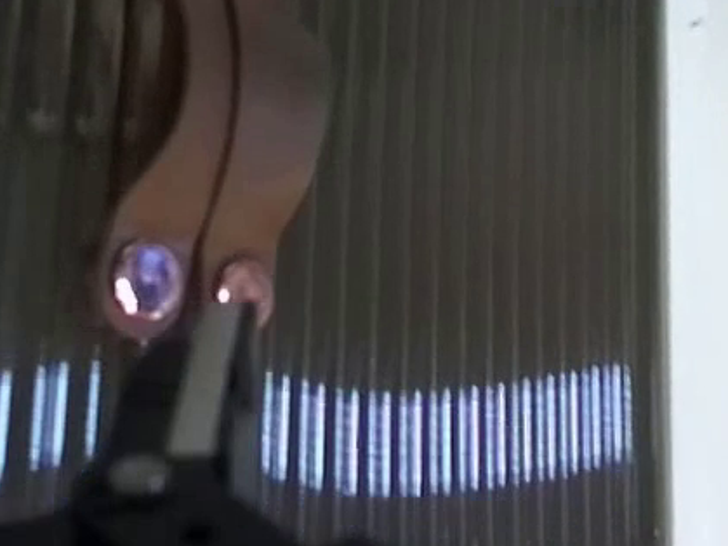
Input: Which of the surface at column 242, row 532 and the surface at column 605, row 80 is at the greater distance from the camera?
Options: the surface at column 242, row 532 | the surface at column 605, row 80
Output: the surface at column 605, row 80
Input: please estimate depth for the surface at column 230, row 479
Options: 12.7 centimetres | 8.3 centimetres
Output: 12.7 centimetres
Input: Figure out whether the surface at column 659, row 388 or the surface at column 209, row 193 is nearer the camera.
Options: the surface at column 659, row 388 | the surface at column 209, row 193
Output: the surface at column 209, row 193
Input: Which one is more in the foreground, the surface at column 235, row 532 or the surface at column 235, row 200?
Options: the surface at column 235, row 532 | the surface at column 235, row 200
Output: the surface at column 235, row 532
